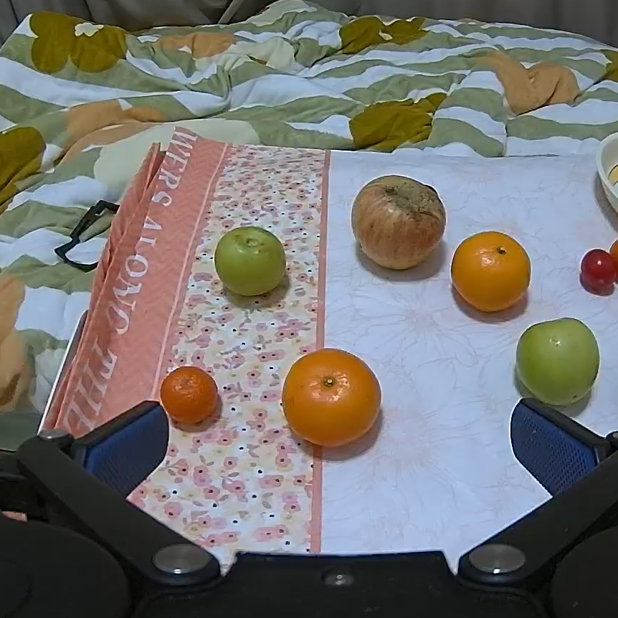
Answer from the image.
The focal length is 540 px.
Could you tell me the width of the small green apple located at column 249, row 261? Use inches. Round it.
2 in
The small green apple located at column 249, row 261 or the rumpled striped duvet located at column 266, row 85, farther from camera?
The rumpled striped duvet is deeper.
Across, is the small mandarin located at column 188, row 395 bigger than 3 in? (Y/N)
N
